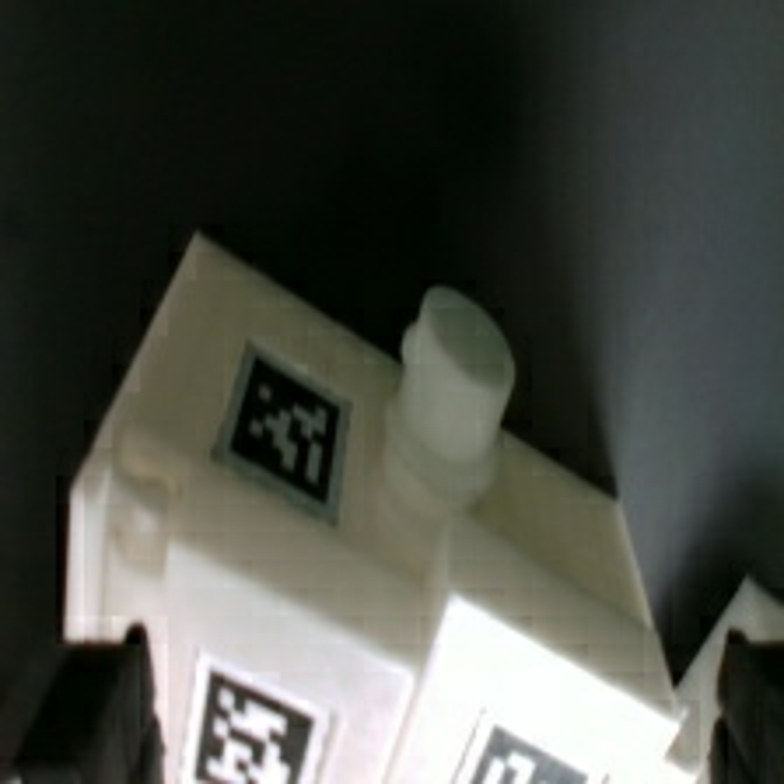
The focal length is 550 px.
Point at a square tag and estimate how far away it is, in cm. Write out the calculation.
Pixel: (243, 729)
Endpoints: (192, 718), (323, 740)
Size in the image = √((323 − 192)² + (740 − 718)²) = 133 px
Actual size ≈ 2.5 cm
Distance = focal length × actual size / size in the image = 550 × 2.5 / 133 = 10.3 cm
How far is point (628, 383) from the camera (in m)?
0.146
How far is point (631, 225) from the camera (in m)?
0.133
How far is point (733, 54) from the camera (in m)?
0.121
